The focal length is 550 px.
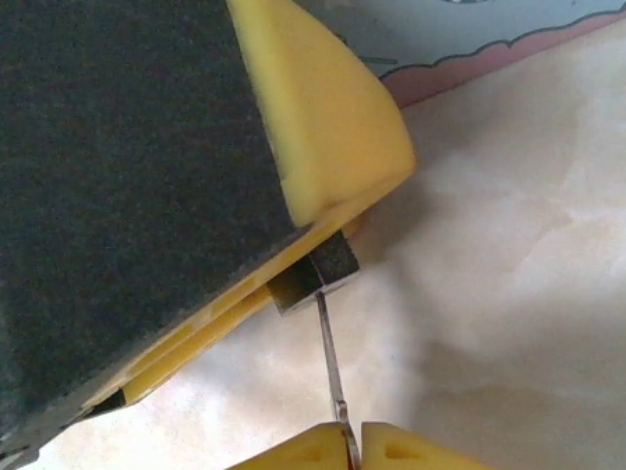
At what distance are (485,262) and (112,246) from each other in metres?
0.067

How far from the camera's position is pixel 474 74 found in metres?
0.109

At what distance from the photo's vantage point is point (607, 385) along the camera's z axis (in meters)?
0.080

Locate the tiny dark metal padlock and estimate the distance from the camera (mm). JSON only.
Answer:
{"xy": [319, 274], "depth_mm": 96}

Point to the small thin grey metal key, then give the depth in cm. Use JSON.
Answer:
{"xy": [331, 374], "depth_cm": 11.6}

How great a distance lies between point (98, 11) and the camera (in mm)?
67

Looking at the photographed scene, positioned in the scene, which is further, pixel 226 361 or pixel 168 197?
pixel 226 361

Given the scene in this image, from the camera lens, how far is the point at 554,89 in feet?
0.326

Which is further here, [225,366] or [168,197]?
[225,366]

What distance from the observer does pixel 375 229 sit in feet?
0.398

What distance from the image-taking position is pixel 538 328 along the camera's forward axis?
0.090m

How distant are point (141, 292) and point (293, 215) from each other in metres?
0.021

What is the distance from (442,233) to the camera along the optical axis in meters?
0.109

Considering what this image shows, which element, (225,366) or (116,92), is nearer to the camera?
(116,92)

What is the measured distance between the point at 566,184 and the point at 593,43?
2.7cm

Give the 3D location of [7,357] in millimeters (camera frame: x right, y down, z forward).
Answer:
(-30, 12, 54)

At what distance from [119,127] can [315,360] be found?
0.075 m

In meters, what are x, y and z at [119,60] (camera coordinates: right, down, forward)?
(-0.023, -0.021, 0.067)

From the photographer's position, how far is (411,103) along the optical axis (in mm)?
123
